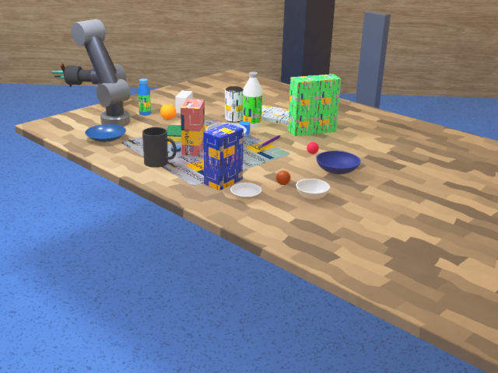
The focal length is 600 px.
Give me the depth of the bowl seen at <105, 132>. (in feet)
6.9
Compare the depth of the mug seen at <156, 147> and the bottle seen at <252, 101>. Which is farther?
bottle
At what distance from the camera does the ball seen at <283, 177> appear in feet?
5.7
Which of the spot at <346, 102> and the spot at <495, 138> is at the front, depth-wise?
spot at <346, 102>
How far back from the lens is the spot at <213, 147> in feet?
5.5
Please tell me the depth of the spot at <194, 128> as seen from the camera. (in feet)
6.3
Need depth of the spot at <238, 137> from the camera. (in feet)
5.7
